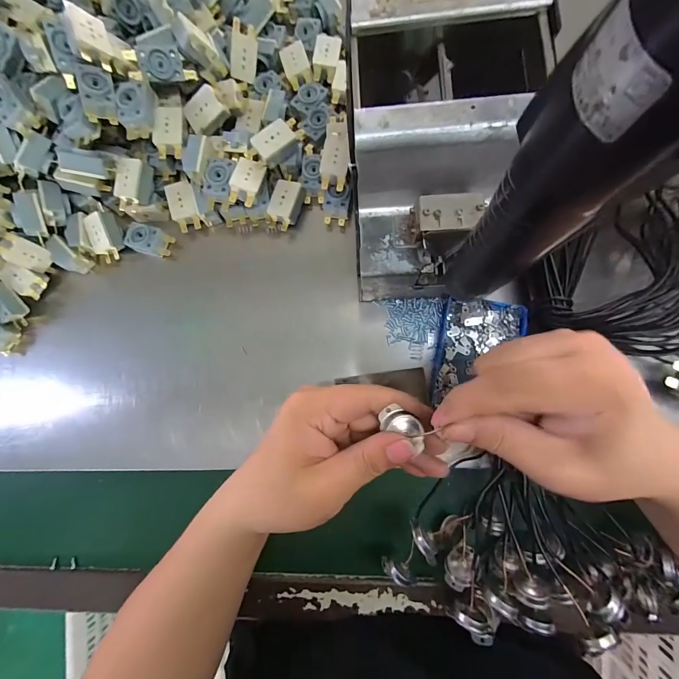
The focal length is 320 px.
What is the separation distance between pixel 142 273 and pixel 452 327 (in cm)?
35.1

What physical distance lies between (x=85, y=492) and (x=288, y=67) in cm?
88.6

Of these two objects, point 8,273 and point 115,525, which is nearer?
point 8,273

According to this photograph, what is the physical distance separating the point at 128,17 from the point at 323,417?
445 mm

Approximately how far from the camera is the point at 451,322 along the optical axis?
0.30 meters

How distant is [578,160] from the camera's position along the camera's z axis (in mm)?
110

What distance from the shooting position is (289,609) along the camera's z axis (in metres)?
0.30

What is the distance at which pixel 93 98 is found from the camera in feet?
0.93

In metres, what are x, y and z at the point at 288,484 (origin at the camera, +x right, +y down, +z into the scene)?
(-0.030, 0.085, 0.189)

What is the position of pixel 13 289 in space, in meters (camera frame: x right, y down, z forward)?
(-0.340, -0.052, 0.334)

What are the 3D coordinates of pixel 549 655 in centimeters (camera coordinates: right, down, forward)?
(16.3, 24.4, 24.8)

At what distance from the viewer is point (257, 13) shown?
0.34 m

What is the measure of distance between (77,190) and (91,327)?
0.478 feet

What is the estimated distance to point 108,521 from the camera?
2.389 ft

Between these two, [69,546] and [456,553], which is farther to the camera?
[69,546]

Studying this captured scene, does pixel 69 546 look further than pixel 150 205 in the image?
Yes

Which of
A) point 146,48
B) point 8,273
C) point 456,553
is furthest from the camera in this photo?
point 8,273

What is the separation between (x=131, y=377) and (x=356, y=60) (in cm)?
40.1

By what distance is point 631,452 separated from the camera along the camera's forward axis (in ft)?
0.48

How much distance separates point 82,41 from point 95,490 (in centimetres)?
81.8

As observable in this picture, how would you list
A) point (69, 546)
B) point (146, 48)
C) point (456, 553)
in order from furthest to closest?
point (69, 546) > point (146, 48) > point (456, 553)

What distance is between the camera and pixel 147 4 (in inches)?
12.31

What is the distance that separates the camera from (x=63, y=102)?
0.30 metres
